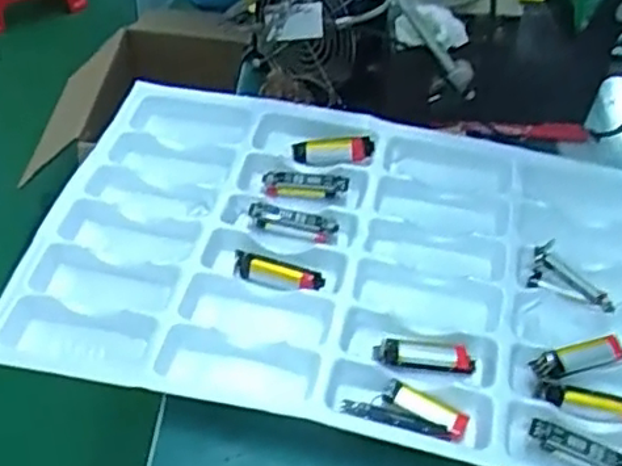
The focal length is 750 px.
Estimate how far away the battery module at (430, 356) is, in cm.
50.3
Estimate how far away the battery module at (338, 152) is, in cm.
62.3
